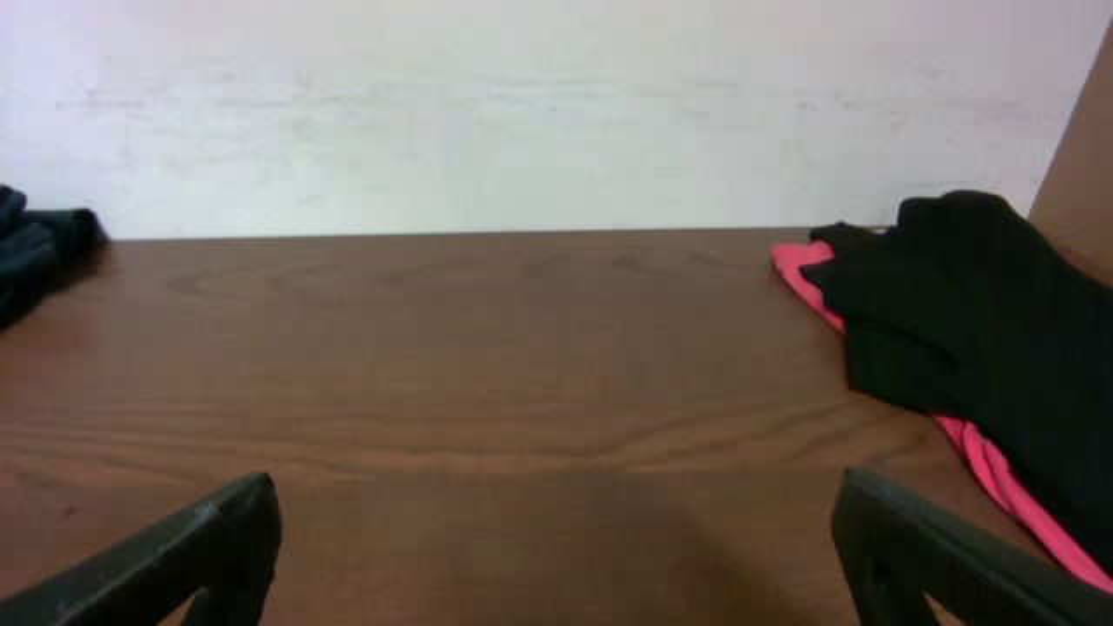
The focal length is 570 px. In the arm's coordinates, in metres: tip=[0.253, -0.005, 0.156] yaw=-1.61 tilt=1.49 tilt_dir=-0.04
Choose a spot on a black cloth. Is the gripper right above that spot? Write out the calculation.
Black cloth: pixel (979, 320)
Going straight down, the gripper lands: below the picture
Error right in the picture ≈ 0.291 m
Error up in the picture ≈ 0.271 m
Picture right, in the arm's axes = (cos(yaw), sin(yaw)) = (cos(-1.61), sin(-1.61)) = (-0.039, -0.999)
Picture up, in the arm's axes = (-sin(yaw), cos(yaw)) = (0.999, -0.039)
Move = error right · picture right + error up · picture up = 0.291 · (-0.039, -0.999) + 0.271 · (0.999, -0.039) = (0.259, -0.301) m
New position = tip + move = (0.253, -0.005) + (0.259, -0.301) = (0.512, -0.306) m
Length of the move = √(0.259² + (-0.301)²) = 0.397 m
Lined up (within 0.02 m)? 0.397 ≥ 0.02, so no
